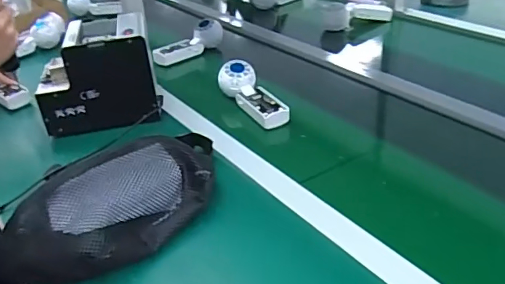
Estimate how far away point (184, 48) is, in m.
1.032
